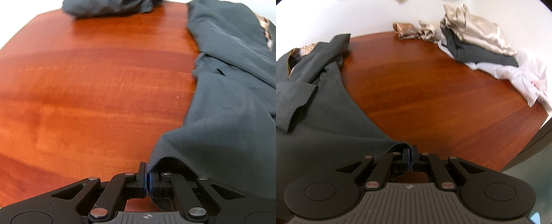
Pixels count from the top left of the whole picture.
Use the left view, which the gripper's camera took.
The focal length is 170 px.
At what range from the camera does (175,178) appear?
0.315 feet

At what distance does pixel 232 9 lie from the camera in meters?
0.34

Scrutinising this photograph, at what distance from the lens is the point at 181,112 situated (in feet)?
0.77

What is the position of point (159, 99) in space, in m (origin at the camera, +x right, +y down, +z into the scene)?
(0.033, -0.019, 0.250)

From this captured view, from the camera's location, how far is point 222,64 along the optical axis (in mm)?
262

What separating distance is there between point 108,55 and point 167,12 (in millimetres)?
279

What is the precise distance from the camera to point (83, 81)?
28.1 cm

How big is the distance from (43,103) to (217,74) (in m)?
0.30

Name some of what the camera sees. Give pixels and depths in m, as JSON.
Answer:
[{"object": "wooden table", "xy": [78, 84], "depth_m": 0.276}]

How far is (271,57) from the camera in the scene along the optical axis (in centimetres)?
28.5

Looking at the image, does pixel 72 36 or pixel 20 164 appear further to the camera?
pixel 72 36

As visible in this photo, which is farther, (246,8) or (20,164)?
(246,8)

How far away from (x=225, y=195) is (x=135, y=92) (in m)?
0.21

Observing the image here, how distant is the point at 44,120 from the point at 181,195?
0.24 metres

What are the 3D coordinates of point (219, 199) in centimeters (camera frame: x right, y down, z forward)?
(4.0, 4.3, 6.6)

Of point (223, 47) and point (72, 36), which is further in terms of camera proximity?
point (72, 36)

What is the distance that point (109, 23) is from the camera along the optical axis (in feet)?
1.34

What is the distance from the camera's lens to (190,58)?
0.31m
